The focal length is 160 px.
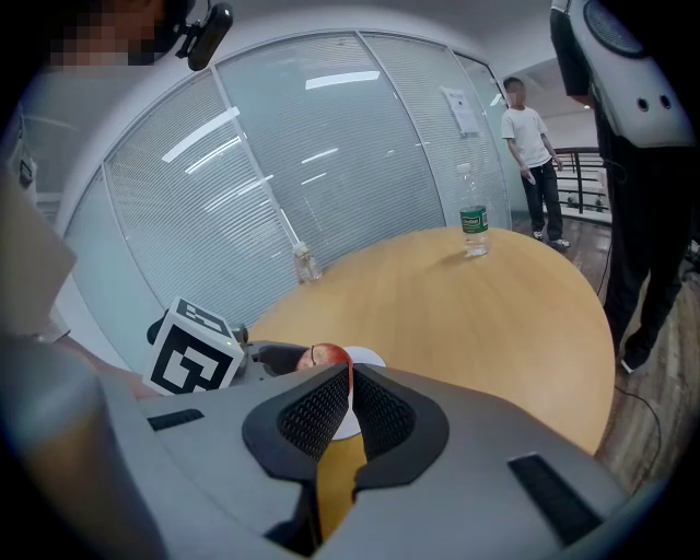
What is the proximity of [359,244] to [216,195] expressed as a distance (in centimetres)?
90.2

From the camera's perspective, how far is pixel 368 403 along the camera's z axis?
8.2 cm

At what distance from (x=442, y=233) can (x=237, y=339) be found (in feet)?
2.311

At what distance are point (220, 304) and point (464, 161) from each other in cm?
217.3

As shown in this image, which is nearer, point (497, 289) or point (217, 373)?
point (217, 373)

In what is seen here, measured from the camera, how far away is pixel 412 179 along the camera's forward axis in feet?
3.311

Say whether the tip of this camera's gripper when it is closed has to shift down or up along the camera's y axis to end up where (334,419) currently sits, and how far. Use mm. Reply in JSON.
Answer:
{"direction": "down", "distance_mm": 29}

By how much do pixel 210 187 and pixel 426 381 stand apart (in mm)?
1177

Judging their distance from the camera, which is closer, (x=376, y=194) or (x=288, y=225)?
(x=288, y=225)

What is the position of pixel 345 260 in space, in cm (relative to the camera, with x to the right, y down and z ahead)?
(-3.6, -9.7, 82.2)

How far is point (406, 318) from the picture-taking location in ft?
0.990

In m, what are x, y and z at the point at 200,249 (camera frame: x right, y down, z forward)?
(-0.883, -0.177, 0.755)

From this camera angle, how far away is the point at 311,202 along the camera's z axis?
87.8 cm

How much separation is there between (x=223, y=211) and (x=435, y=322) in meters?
1.088

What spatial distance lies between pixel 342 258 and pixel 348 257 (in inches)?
1.89

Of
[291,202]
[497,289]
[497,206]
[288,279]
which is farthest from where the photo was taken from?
[497,206]

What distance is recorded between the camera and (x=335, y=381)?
88 mm

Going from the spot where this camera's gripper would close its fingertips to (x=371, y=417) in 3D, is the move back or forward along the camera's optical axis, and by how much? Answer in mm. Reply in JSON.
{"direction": "back", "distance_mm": 29}

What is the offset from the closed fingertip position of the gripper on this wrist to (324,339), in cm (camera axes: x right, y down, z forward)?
(-5.5, 7.9, 24.5)

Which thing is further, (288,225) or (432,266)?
(288,225)

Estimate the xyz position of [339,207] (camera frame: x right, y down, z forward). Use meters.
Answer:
(-0.075, -0.434, 0.931)

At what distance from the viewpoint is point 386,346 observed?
0.266 metres

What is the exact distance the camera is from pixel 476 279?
0.302 m

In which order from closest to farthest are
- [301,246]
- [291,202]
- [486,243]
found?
[486,243] → [301,246] → [291,202]

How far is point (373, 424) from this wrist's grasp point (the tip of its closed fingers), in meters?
0.046

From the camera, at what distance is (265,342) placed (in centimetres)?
19.4

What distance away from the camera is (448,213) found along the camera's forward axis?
1172 mm
